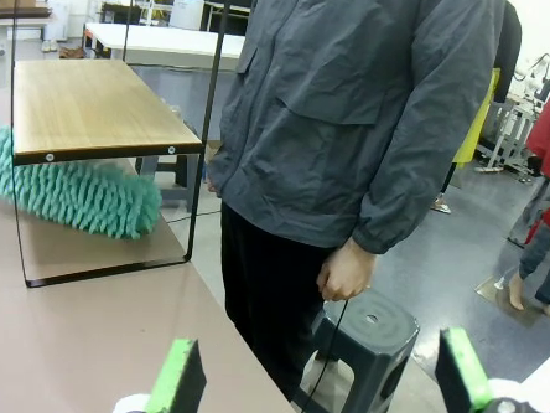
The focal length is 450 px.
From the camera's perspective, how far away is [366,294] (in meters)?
1.342

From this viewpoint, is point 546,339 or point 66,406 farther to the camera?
point 546,339

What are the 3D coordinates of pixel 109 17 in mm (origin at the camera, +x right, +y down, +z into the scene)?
(-1859, -2091, 4439)

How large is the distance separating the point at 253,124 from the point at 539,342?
6.607 ft

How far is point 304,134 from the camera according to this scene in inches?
25.64

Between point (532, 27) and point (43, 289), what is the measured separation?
239.82 inches

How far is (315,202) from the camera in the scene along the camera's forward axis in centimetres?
67.3

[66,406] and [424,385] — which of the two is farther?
[424,385]

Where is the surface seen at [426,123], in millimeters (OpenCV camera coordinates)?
(193, -107, 541)

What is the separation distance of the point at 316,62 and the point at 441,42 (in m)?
0.177

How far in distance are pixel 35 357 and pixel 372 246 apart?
1.490 ft

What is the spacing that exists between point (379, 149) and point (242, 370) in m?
0.364

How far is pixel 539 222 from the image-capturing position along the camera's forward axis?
2084 mm

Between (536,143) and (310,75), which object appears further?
(536,143)

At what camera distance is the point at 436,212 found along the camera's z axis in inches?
120.45

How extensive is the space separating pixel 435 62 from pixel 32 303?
1.828 ft

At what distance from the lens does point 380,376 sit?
1155 millimetres

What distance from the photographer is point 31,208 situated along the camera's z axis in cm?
55.1

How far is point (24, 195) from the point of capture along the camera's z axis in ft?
1.760

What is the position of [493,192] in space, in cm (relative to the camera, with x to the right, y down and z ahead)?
(201.4, -13.5, 378.0)

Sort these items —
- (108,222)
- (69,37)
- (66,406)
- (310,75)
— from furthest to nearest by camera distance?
1. (69,37)
2. (310,75)
3. (108,222)
4. (66,406)

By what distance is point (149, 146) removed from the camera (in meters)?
0.452

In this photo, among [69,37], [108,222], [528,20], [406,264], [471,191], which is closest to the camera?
[108,222]
